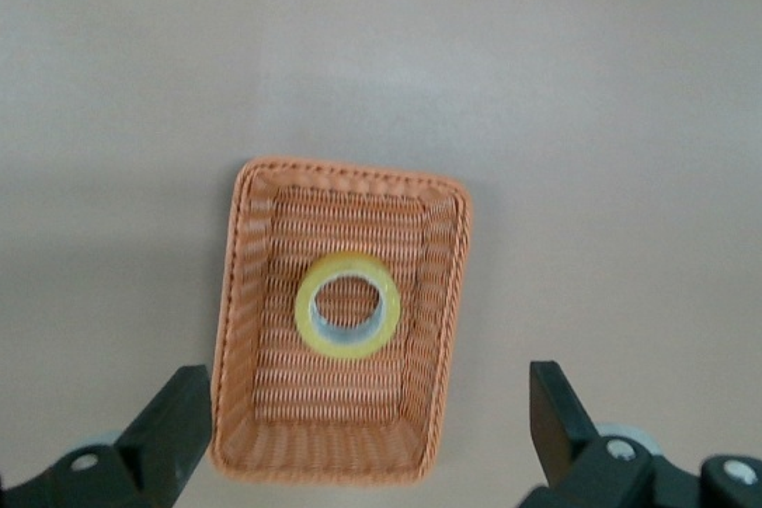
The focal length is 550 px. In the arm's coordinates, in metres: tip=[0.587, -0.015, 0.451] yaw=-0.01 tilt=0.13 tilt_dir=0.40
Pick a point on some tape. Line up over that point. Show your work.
Tape: at (357, 341)
Where the gripper would land: (346, 203)
Error right in the picture ~ 0.007 m
Error up in the picture ~ -0.148 m
Picture right, in the arm's axes = (cos(yaw), sin(yaw)) = (cos(-0.01), sin(-0.01)) = (1.000, -0.010)
Picture up, in the arm's axes = (-sin(yaw), cos(yaw)) = (0.010, 1.000)
Move = error right * picture right + error up * picture up = 0.007 * (1.000, -0.010) + (-0.148) * (0.010, 1.000) = (0.006, -0.148) m
Goal = tip + move = (0.587, -0.015) + (0.006, -0.148) = (0.593, -0.163) m
Distance to move = sqrt(0.006**2 + (-0.148)**2) = 0.148 m
Already lined up (within 0.02 m)? 0.148 >= 0.02, so no
